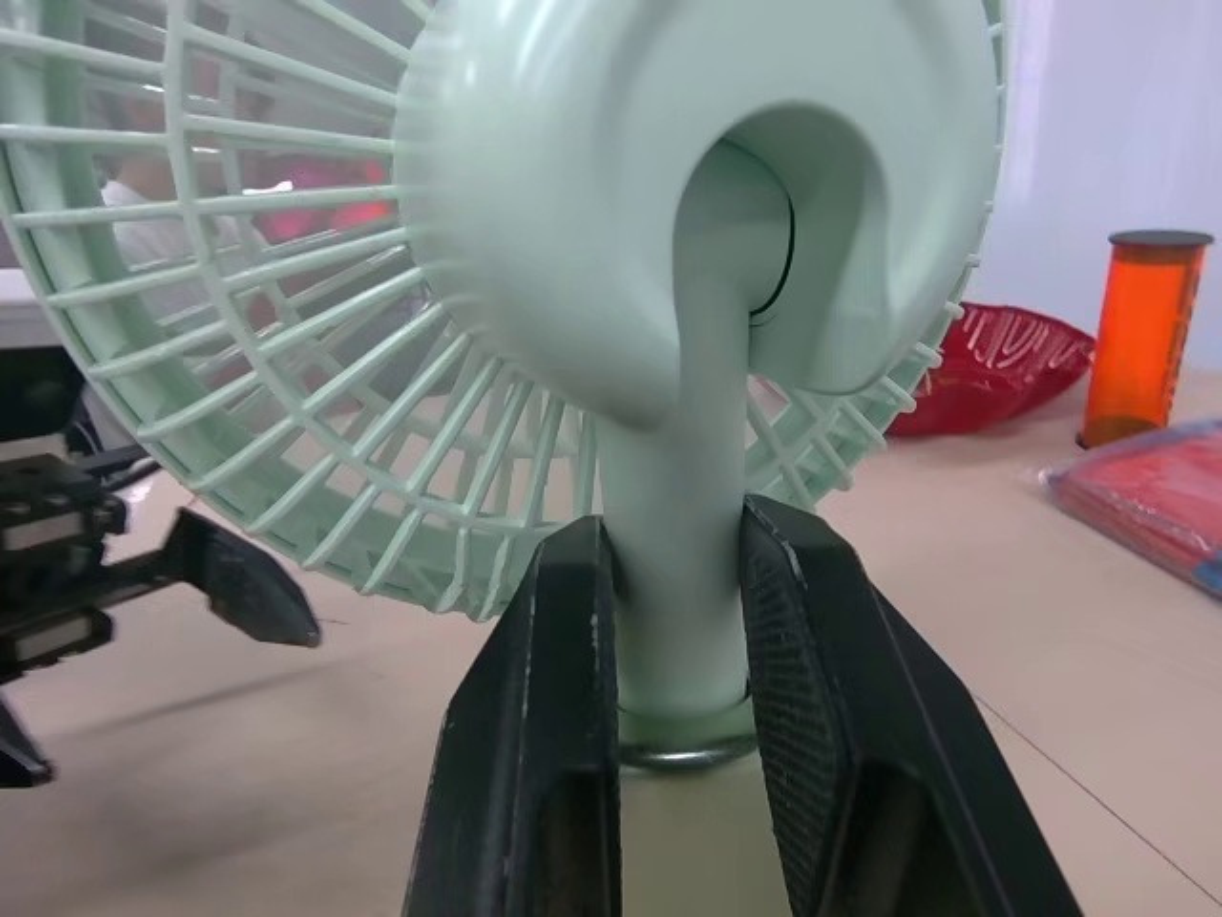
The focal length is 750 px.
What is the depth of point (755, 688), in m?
0.086
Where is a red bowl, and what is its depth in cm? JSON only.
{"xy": [1012, 358], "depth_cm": 51.2}
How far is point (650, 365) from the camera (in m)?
0.063
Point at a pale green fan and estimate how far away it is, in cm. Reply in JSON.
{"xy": [604, 243], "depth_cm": 5.8}
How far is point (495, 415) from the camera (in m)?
0.103
